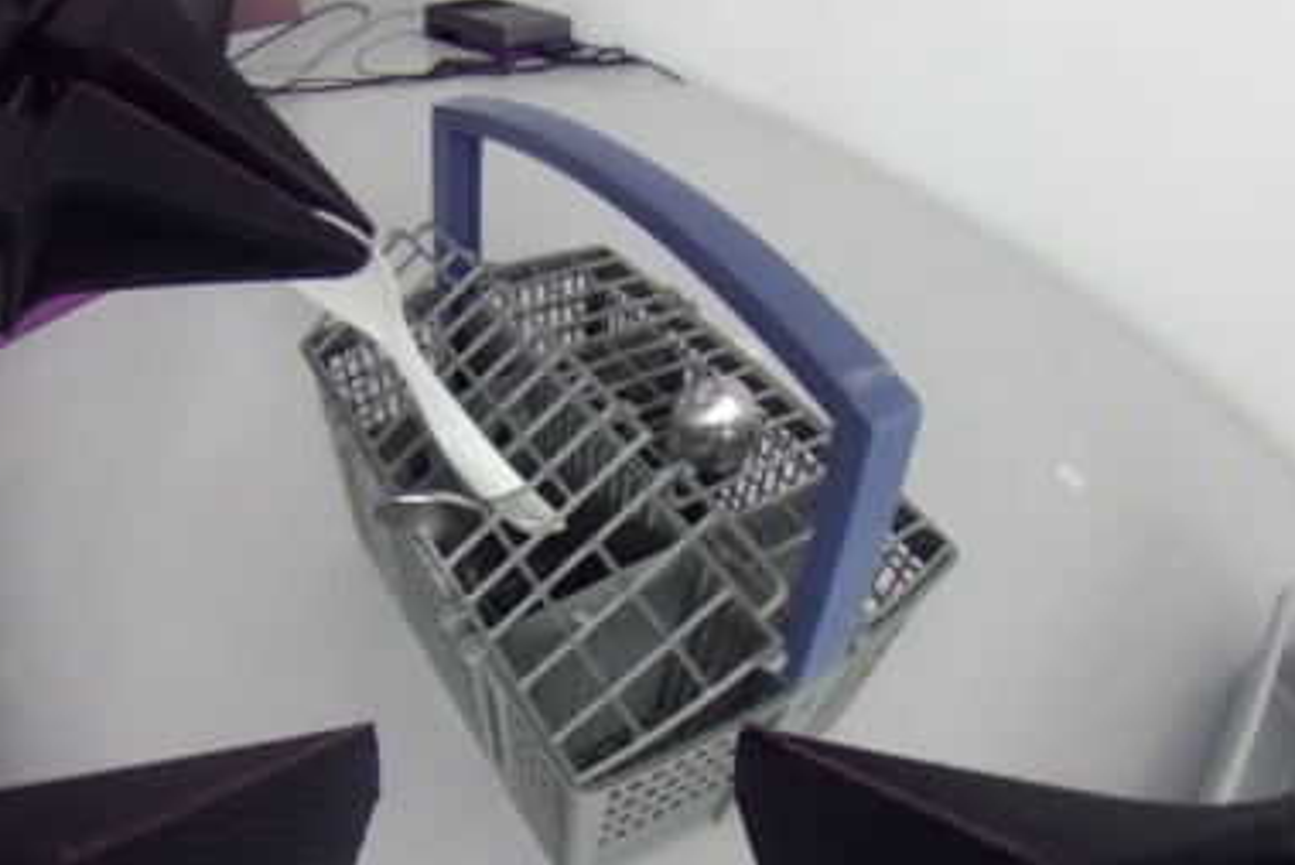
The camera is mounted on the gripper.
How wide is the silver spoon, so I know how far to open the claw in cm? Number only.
3.0

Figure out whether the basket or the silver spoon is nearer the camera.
basket

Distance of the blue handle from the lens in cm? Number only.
16.7

